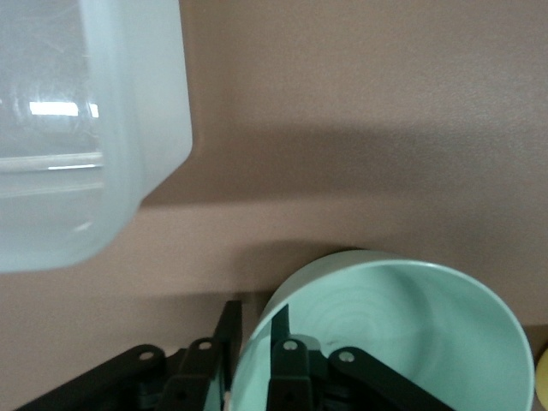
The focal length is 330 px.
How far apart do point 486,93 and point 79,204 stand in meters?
0.17

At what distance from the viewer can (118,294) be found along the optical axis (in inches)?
6.34

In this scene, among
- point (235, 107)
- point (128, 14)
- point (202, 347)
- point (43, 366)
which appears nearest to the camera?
point (128, 14)

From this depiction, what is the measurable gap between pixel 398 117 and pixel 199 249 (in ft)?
0.36

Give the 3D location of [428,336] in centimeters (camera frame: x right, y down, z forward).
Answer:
(7.2, 6.0, 15.5)

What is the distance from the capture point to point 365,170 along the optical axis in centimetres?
15.5

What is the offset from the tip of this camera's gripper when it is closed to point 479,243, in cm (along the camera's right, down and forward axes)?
(11.2, -4.5, 0.0)

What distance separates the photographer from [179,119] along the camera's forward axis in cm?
11.9

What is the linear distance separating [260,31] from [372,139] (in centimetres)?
6.8

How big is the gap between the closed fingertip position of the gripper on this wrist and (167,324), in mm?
45

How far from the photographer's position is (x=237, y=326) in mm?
148

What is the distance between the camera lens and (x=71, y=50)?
0.453 feet

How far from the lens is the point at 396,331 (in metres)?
0.16

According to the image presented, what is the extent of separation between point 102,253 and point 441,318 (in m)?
0.16

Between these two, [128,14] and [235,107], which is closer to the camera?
[128,14]

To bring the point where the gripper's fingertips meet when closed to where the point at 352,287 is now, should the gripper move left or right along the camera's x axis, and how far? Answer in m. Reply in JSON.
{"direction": "right", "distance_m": 0.046}

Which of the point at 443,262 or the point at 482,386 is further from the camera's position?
the point at 443,262

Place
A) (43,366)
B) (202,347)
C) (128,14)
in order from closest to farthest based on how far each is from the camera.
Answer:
(128,14) < (202,347) < (43,366)

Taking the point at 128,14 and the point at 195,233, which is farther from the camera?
the point at 195,233

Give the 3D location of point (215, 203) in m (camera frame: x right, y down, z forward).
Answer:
(-0.028, -0.003, 0.154)

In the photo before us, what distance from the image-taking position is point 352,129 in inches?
5.93

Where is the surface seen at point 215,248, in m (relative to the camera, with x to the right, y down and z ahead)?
(-0.029, 0.019, 0.159)

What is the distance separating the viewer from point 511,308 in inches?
6.79

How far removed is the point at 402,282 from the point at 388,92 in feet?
0.29

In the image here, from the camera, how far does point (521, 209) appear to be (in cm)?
16.2

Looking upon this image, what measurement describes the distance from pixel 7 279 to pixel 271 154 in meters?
0.14
